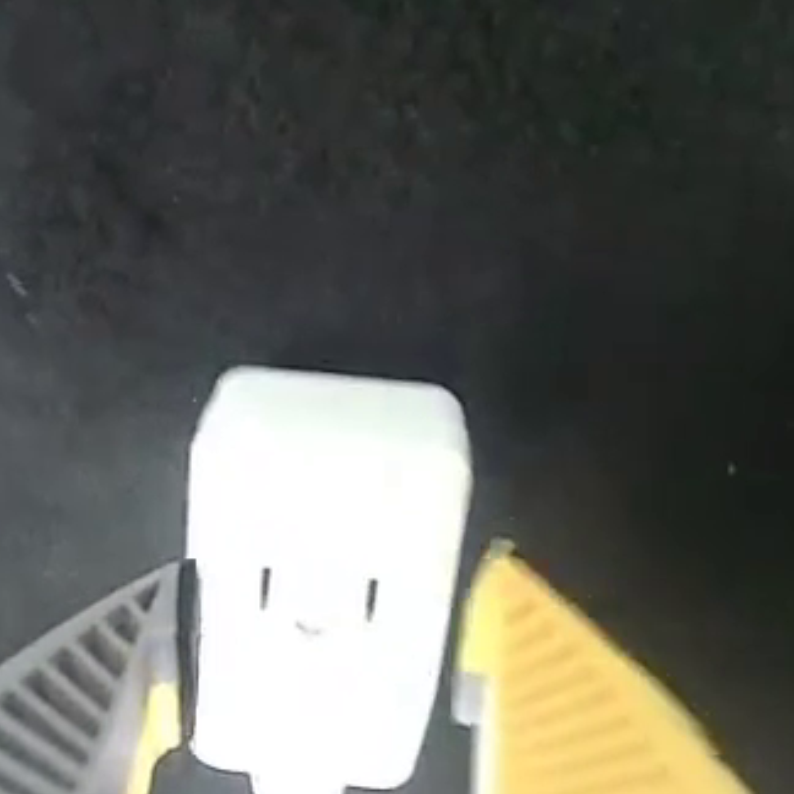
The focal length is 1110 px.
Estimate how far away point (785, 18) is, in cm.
12.7
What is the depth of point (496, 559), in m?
0.127
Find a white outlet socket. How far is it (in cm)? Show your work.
Pixel: (324, 564)
Endpoints: (196, 585), (452, 606)
Apparent size = √((452 - 196)² + (606 - 585)²) = 257 px
True size ≈ 2.8 cm
Distance = focal length · true size / apparent size = 1110 · 2.8 / 257 = 12.1 cm
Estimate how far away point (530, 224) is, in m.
0.136
